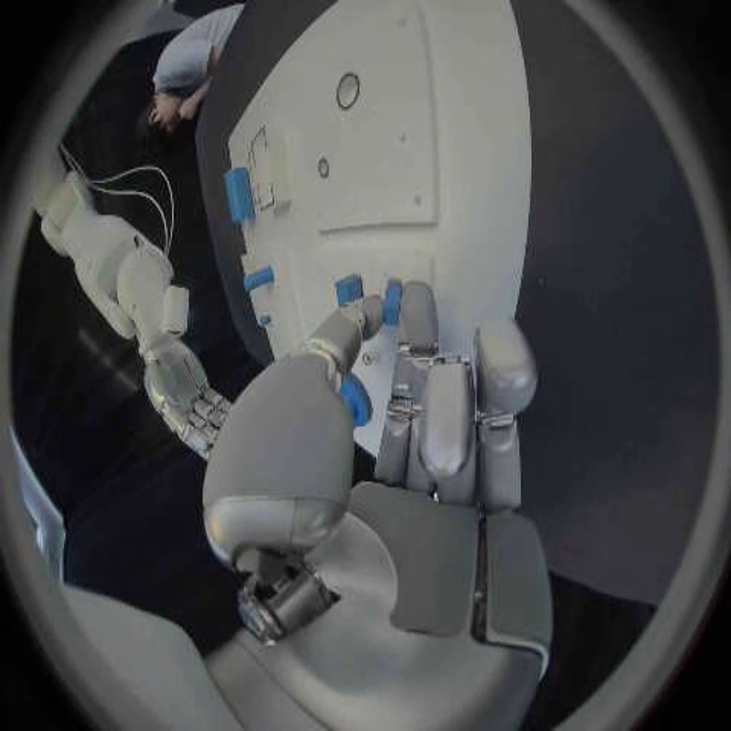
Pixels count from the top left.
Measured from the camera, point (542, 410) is 10.7cm away.
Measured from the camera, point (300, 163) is 14.4cm away.
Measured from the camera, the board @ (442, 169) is 9.1cm away.
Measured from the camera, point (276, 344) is 31.6cm away.
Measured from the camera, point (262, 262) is 25.0cm away.
